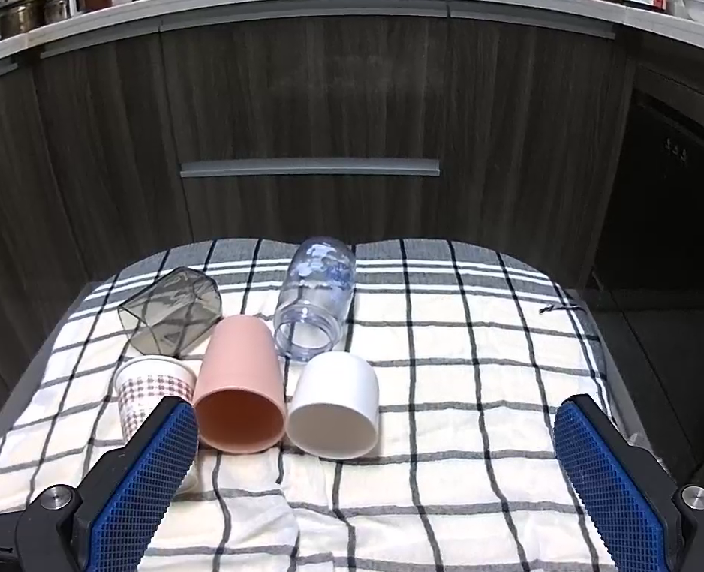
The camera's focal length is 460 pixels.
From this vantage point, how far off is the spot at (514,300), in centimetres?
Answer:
50.2
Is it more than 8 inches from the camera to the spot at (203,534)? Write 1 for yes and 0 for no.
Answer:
1
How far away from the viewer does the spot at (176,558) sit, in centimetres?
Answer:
27.2
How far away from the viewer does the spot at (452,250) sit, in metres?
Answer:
0.587
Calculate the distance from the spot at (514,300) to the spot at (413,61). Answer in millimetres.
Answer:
575
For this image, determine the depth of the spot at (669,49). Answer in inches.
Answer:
24.3
